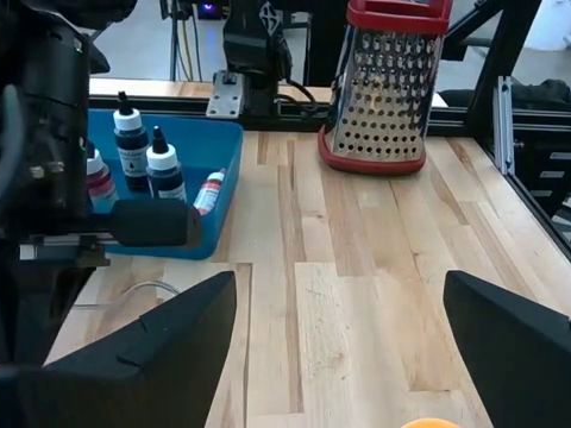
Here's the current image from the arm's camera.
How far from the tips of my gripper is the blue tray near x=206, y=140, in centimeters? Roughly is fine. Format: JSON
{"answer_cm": 43}
